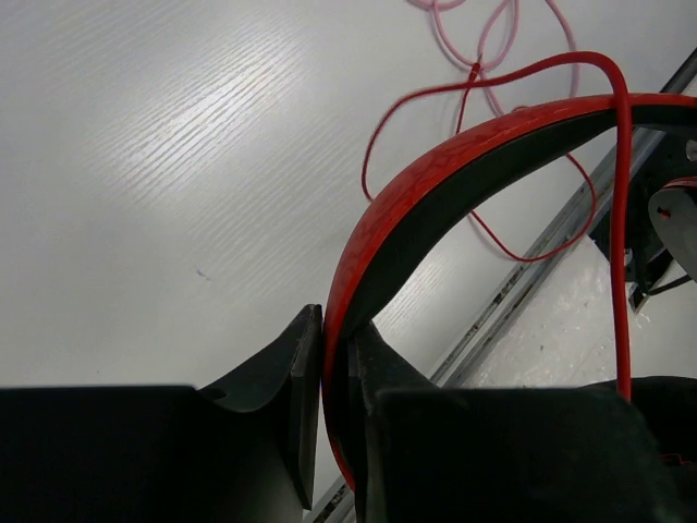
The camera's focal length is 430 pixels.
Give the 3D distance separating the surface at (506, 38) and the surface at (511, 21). 2 cm
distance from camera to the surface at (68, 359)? 28 cm
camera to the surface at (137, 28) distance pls 30 cm
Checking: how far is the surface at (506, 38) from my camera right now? 41 cm
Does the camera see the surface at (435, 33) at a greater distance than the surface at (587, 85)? no
